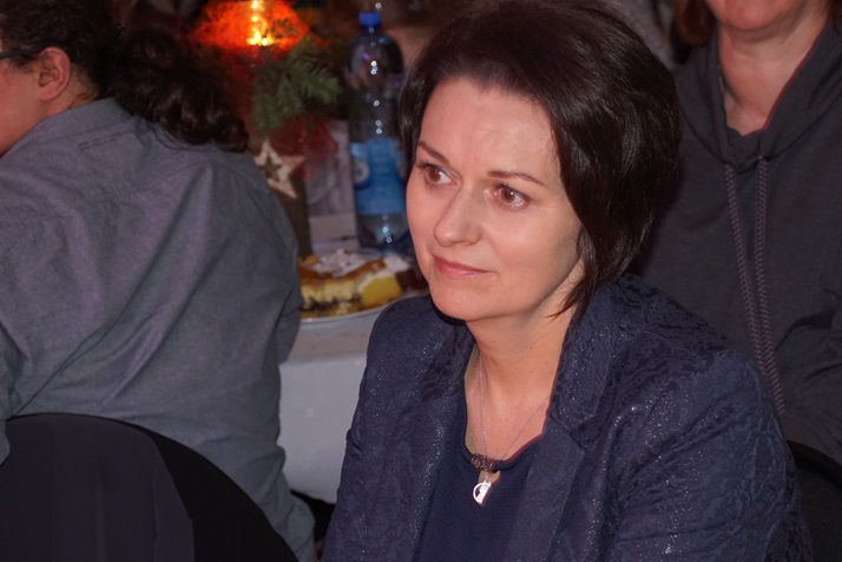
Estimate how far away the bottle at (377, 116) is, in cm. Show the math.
Edge pixels: (375, 10), (379, 249)
Physical size ≈ 33.3 cm
Size in pixels = √((379 − 375)² + (249 − 10)²) = 239 px
Focal length ≈ 2680 px
Distance = focal length × physical size ÷ size in pixels = 2680 × 33.3 ÷ 239 = 373.4 cm
